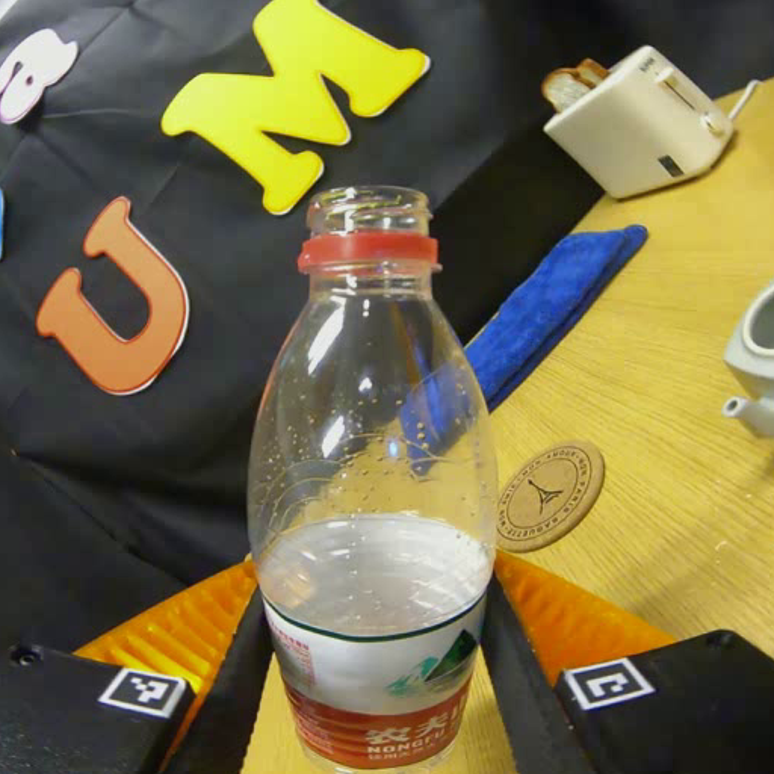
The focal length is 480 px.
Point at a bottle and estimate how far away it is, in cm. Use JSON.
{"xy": [372, 458], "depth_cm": 9.0}
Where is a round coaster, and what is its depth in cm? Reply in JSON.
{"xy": [554, 489], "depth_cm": 29.3}
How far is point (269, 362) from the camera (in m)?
0.64
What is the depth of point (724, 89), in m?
0.47
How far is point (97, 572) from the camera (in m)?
0.60
